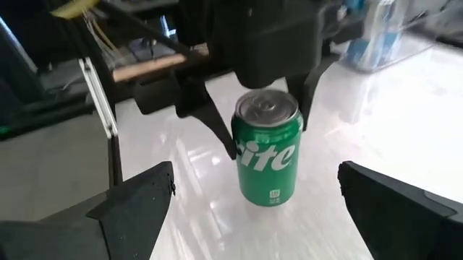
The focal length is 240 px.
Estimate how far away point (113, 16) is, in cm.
42.2
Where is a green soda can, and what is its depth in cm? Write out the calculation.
Pixel: (268, 162)
Edges: (234, 143), (299, 151)
Apparent span = √((299 − 234)² + (151 − 143)²) = 65 px
Actual span ≈ 6.0 cm
Distance from the camera = focal length × actual span ÷ apparent span = 240 × 6.0 ÷ 65 = 22.2 cm
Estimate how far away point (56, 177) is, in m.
0.370
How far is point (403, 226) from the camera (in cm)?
6.9
